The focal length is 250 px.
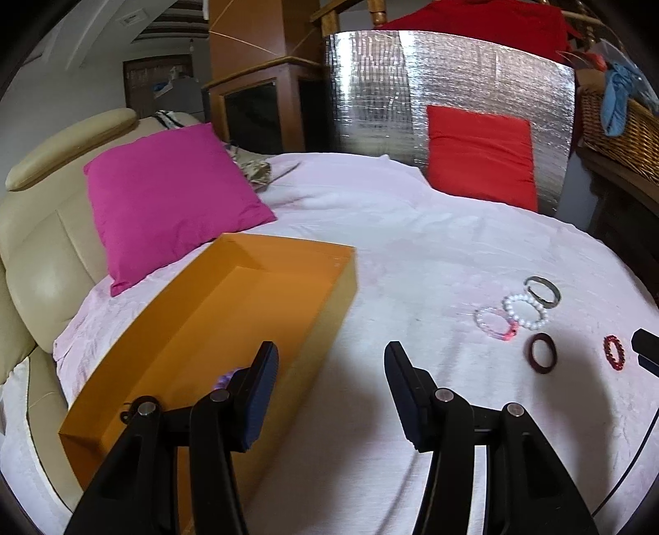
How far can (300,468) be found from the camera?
0.158 metres

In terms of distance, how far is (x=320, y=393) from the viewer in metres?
0.211

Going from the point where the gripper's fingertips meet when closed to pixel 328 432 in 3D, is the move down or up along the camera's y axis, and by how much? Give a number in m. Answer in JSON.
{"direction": "down", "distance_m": 0.089}

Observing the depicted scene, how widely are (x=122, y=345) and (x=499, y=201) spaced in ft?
2.994

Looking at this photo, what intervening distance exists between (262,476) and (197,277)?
252mm

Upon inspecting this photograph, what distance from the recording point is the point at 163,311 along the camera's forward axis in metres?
0.258

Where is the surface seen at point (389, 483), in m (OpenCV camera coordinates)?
(0.046, 0.152, 0.142)

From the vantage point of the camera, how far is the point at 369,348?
248mm

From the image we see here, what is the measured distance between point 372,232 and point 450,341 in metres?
0.253

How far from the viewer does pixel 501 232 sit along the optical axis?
41.4 centimetres

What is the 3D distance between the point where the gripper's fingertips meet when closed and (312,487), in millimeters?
121

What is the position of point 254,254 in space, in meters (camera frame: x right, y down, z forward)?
(-0.103, -0.039, 0.339)

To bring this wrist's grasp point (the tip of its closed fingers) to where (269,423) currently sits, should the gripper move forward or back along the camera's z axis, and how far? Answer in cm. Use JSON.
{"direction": "forward", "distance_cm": 2.3}

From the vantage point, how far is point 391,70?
680mm

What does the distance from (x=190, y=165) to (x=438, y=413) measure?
0.587m

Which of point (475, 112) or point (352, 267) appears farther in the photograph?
point (475, 112)

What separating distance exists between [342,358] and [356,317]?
0.058 meters

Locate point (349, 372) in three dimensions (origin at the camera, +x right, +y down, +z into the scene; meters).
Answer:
(0.019, 0.085, 0.227)

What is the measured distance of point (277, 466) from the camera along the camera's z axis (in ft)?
0.523

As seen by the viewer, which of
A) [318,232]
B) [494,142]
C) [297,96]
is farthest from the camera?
[297,96]

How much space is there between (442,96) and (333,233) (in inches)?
29.99

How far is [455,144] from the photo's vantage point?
67.3 cm

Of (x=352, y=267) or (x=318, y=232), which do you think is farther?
(x=318, y=232)

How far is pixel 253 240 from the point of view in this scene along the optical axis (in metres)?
0.322

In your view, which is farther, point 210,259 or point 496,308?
point 210,259

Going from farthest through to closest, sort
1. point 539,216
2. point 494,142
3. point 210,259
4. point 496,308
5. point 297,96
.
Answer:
point 297,96 → point 494,142 → point 539,216 → point 210,259 → point 496,308

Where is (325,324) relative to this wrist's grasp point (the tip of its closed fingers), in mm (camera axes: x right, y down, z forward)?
(-3, 2, 87)
